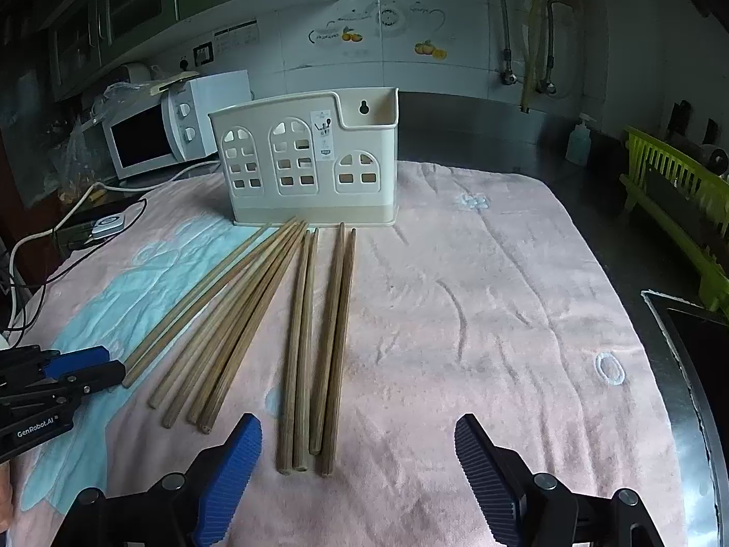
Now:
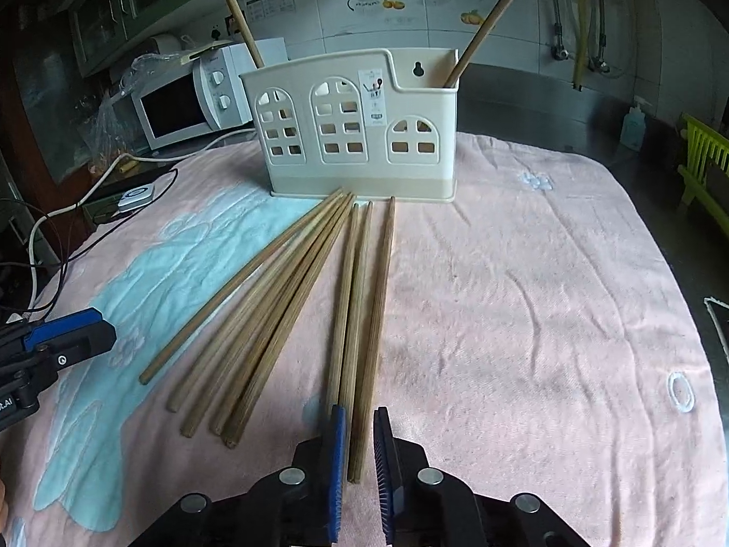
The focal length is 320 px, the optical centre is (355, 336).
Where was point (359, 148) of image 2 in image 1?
[311, 180]
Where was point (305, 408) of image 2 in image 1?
[267, 397]
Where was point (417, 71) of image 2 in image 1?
[363, 109]
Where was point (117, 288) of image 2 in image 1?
[96, 308]
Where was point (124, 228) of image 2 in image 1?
[98, 254]
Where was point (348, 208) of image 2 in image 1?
[301, 235]
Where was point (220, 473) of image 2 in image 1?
[196, 455]
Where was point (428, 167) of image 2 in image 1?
[371, 195]
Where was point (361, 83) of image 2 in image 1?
[312, 123]
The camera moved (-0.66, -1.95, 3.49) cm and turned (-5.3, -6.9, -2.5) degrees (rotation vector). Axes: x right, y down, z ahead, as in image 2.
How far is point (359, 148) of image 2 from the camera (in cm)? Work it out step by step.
In image 1: (311, 180)
Lens distortion: too large to triangulate
Depth by eye: about 24.6 cm
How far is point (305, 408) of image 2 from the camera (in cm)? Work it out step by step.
In image 1: (267, 397)
Lens distortion: small
Without the rotation = (267, 397) rotated by (5.3, 6.9, 2.5) degrees = (306, 363)
Parallax in y = 363 - 408 = -45 px
Pixels from centre = 363 - 336 = 27 px
Depth = (focal length * move down - pixels from centre * move ahead) / parallax = (320 * (-1.95) - 27 * 3.49) / (-45) = (-624 - 94.23) / (-45) = -718.23 / (-45) = 16.0 cm
